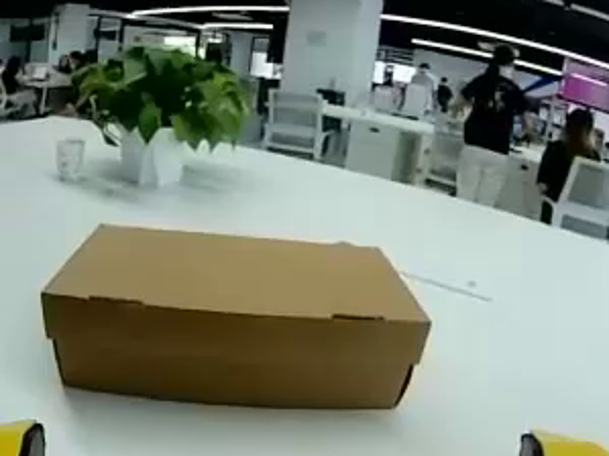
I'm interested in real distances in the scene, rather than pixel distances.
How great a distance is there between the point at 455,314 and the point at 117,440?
425 millimetres

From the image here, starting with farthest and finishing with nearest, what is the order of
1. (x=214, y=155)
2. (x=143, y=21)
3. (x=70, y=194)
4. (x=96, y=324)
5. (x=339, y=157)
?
(x=143, y=21) > (x=339, y=157) > (x=214, y=155) > (x=70, y=194) > (x=96, y=324)

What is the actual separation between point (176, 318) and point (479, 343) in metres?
0.35

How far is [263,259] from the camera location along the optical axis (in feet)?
1.26

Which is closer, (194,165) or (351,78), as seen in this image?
(194,165)

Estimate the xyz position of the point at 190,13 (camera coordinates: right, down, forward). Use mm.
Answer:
(-1596, -3097, 5489)

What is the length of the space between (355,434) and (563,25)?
690.3cm

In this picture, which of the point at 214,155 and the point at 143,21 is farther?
the point at 143,21

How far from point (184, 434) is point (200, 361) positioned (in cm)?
5.9

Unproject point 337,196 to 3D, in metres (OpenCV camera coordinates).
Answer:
(0.075, -0.072, 0.989)

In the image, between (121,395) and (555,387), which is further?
(555,387)

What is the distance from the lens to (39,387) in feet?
0.97

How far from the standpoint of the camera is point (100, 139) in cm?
131.8

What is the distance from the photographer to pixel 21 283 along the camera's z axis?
43.5 centimetres

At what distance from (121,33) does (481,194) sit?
5351 mm

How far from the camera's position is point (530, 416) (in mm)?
347

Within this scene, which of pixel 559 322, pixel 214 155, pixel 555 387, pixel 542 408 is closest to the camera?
pixel 542 408

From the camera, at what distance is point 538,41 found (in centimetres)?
533.4

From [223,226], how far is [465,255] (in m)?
0.43

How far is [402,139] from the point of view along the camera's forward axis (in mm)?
3380

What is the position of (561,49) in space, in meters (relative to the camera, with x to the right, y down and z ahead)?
(3.905, -2.671, 5.275)

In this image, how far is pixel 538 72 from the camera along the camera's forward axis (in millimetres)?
5449

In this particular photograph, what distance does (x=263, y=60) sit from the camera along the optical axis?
574.1 centimetres
